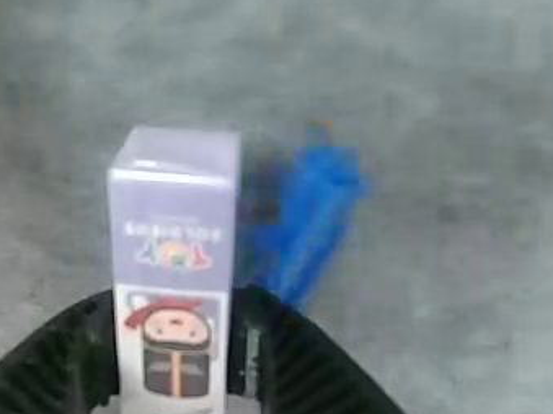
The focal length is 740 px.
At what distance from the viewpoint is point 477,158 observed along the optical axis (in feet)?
0.433

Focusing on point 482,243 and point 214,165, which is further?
point 482,243

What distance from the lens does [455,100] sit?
0.413 ft

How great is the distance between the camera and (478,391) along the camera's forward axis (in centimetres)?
16.3

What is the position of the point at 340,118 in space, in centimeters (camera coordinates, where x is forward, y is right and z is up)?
(12.7, 1.1, 1.5)

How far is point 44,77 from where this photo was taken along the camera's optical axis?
12.1 cm

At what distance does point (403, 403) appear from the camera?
0.539ft

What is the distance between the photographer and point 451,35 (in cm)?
12.0

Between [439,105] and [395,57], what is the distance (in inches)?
0.46

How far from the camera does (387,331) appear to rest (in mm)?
153

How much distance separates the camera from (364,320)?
0.496ft

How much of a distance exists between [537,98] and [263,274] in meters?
0.057

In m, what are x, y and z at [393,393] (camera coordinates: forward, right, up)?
(0.163, 0.025, -0.041)

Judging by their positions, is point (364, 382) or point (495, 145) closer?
point (364, 382)

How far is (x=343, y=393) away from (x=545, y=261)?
59 mm

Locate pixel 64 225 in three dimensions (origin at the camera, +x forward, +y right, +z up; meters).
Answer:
(0.137, -0.040, -0.004)

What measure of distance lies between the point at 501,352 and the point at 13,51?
112 millimetres

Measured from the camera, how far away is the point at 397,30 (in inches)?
4.69

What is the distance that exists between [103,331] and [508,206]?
0.075 m

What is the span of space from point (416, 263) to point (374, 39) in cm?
4.6
